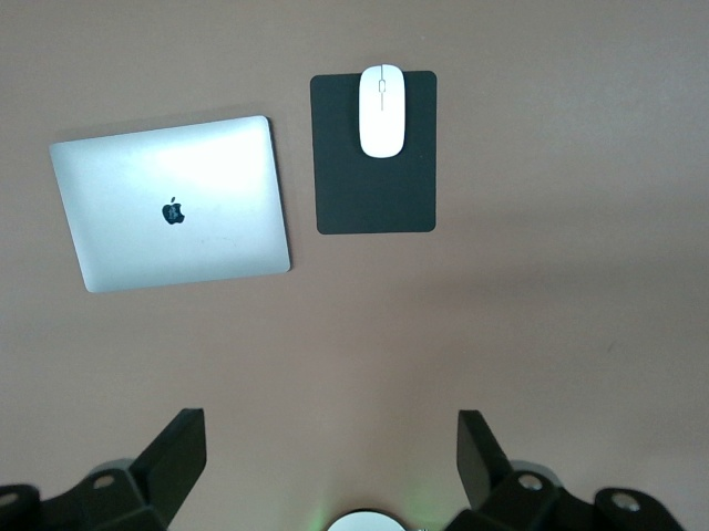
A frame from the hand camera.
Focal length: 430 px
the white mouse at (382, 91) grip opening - 58 millimeters
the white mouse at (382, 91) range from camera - 539 millimeters
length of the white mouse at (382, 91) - 114 millimeters
